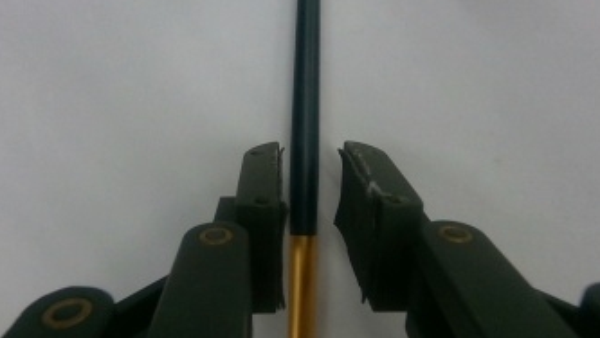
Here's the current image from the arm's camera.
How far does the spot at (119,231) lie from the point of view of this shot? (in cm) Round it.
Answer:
11 centimetres
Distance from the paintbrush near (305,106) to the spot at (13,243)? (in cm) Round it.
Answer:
10 centimetres
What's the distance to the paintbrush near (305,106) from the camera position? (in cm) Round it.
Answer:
11 centimetres
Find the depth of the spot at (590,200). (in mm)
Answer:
114 millimetres
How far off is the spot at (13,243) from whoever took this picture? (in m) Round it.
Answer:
0.11 metres
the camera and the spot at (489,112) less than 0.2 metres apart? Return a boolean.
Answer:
True
